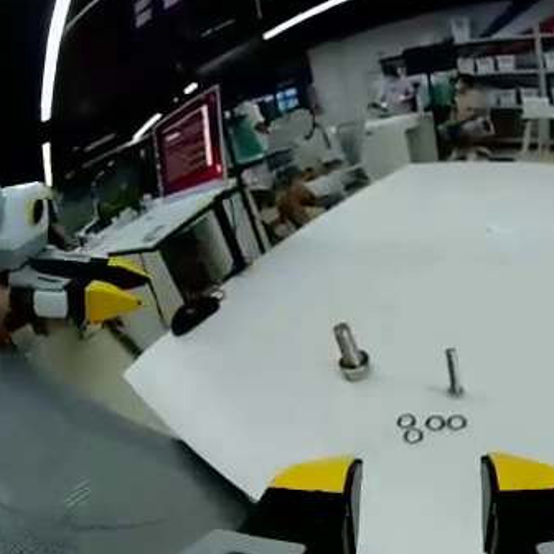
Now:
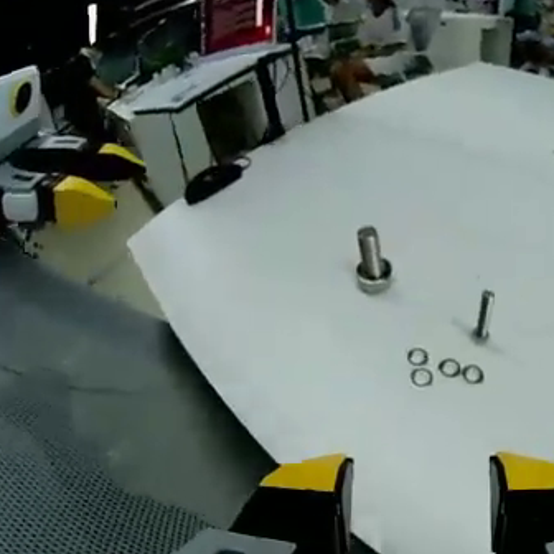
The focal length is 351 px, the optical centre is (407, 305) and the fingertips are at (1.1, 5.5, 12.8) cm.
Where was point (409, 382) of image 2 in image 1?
[403, 442]
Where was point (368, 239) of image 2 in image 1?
[343, 334]
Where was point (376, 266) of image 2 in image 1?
[354, 355]
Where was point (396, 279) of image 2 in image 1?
[374, 365]
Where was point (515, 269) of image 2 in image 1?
[475, 331]
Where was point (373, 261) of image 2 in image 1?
[351, 352]
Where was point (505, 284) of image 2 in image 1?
[469, 344]
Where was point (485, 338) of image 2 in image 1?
[460, 392]
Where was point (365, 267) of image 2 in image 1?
[345, 359]
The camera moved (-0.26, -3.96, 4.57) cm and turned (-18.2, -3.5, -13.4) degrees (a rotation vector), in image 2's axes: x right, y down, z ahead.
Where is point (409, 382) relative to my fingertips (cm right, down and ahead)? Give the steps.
Same point in image 1: (403, 442)
Lens distortion: too large to triangulate
Depth ≈ 28.2 cm
Right of the camera = (x − centre x) × depth ÷ focal length = (409 − 407) × 28.2 ÷ 351 = 0.2 cm
Down from the camera = (y − centre y) × depth ÷ focal length = (382 − 305) × 28.2 ÷ 351 = 6.2 cm
From the fingertips = (right, down, depth) − fingertips = (0.2, 6.2, 28.2) − (1.1, 5.5, 12.8) = (-0.9, 0.7, 15.4) cm
Between the fingers? no
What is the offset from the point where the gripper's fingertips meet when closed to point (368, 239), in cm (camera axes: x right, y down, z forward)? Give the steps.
Same point in image 1: (343, 334)
Lens distortion: small
Corrected for the turn = (343, 334) rotated by (18.2, 3.5, 13.4) degrees = (372, 208)
Disparity in y = 208 − 239 = -31 px
Pixels from centre = 208 − 305 = -97 px
Depth = (focal length × move down − pixels from centre × move ahead) ÷ disparity = (351 × (-3.96) − (-97) × 4.57) ÷ (-31) = (-1389.96 − (-443.29)) ÷ (-31) = -946.67 ÷ (-31) = 30.5 cm
Right of the camera = (x − centre x) × depth ÷ focal length = (368 − 407) × 30.5 ÷ 351 = -3.4 cm
Down from the camera = (y − centre y) × depth ÷ focal length = (239 − 305) × 30.5 ÷ 351 = -5.7 cm
From the fingertips = (right, down, depth) − fingertips = (-3.4, -5.7, 30.5) − (1.1, 5.5, 12.8) = (-4.5, -11.2, 17.7) cm
Between the fingers? no
